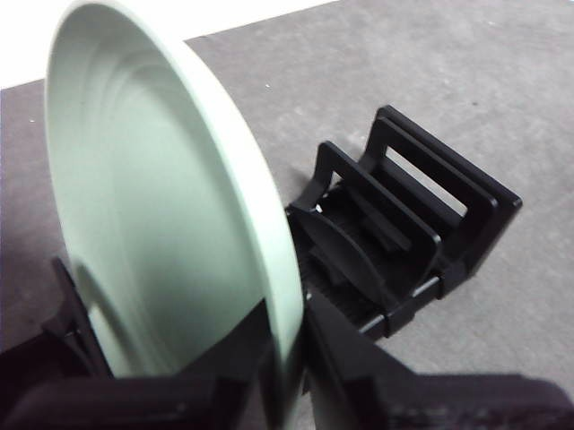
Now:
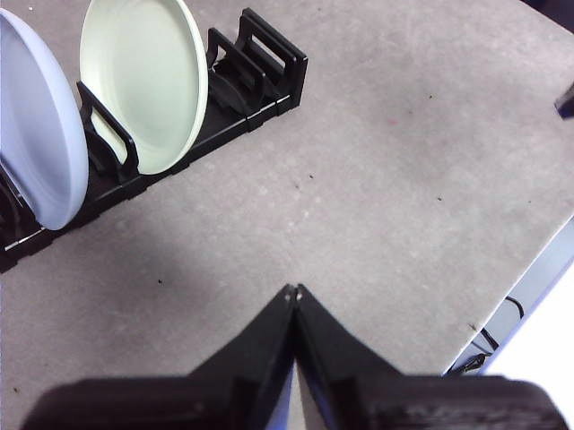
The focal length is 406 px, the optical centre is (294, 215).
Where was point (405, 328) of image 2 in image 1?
out of view
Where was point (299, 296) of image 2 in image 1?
on the gripper
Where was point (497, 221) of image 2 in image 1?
out of view
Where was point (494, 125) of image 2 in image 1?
out of view
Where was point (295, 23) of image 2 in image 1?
[441, 125]
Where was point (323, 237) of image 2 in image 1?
out of view
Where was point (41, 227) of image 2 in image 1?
out of view
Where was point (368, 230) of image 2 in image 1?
out of view
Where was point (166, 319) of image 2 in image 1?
out of view
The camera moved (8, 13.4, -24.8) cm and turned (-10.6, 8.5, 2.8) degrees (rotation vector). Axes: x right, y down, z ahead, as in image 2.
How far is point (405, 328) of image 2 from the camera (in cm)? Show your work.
Match in image 1: out of view, so can't triangulate
Depth by eye ≈ 42.3 cm
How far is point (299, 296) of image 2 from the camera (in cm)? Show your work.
Match in image 1: it moves with the camera, so can't triangulate
Depth by eye ≈ 12.0 cm
